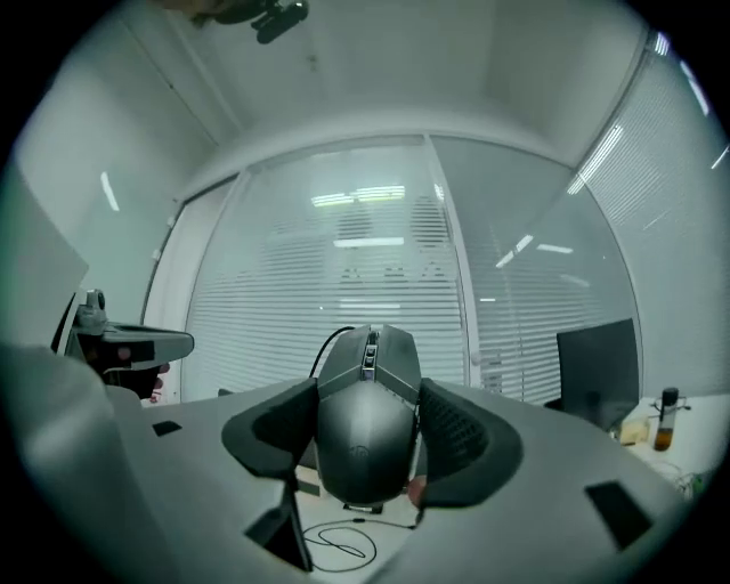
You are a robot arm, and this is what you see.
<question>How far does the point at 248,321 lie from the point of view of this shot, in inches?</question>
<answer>24.4in</answer>
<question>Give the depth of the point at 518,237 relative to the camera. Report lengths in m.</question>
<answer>0.586m</answer>
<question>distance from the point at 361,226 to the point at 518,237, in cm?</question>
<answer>68.6cm</answer>
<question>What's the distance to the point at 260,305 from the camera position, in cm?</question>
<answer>63.8cm</answer>
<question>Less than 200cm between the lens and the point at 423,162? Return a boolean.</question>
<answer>True</answer>
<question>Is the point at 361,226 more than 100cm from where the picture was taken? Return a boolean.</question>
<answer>False</answer>
